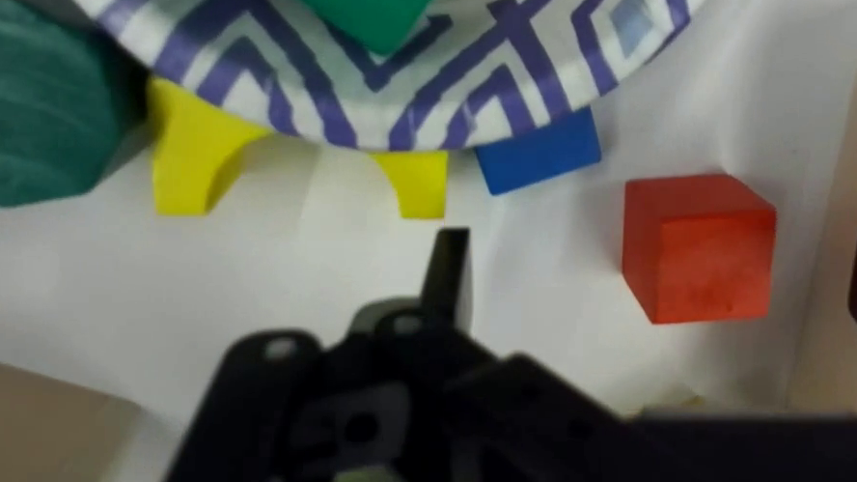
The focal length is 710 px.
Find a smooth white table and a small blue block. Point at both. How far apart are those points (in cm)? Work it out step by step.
Smooth white table: at (193, 277), depth ≈ 18.7 cm
Small blue block: at (539, 157), depth ≈ 17.4 cm
Offset across the image ≈ 9.6 cm
Depth offset = 18.7 - 17.4 = 1.3 cm
Distance = √(offset across the image² + depth offset²) = √(9.6² + 1.3²) = 9.7 cm
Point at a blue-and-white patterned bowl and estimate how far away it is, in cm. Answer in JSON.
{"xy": [617, 27], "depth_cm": 14.6}
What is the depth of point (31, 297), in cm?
18.2
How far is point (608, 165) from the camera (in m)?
0.19
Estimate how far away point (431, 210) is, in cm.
15.9
